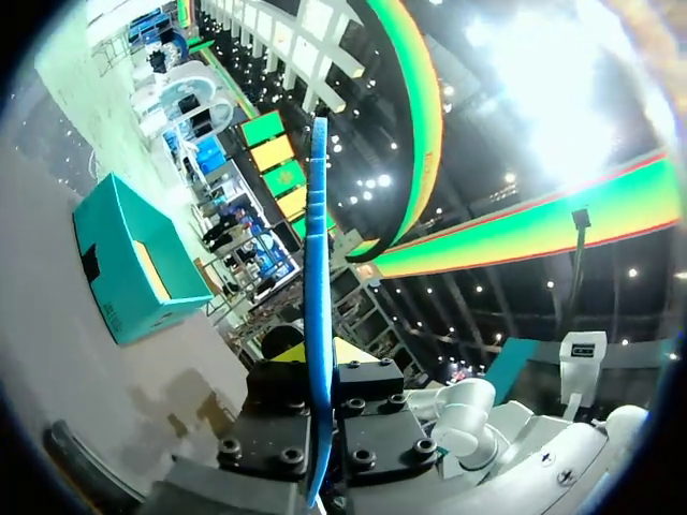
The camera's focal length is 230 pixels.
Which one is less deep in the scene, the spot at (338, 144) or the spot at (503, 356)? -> The spot at (503, 356).
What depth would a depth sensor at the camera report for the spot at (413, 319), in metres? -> 7.40 m.
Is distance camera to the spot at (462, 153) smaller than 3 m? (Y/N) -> N.
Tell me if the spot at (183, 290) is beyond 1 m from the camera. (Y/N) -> N.
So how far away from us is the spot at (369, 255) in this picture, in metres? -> 6.53 m.
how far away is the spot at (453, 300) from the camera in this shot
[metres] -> 6.08 m.
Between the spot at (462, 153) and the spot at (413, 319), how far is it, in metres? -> 5.58 m.
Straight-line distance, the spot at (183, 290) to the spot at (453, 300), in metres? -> 6.90 m.
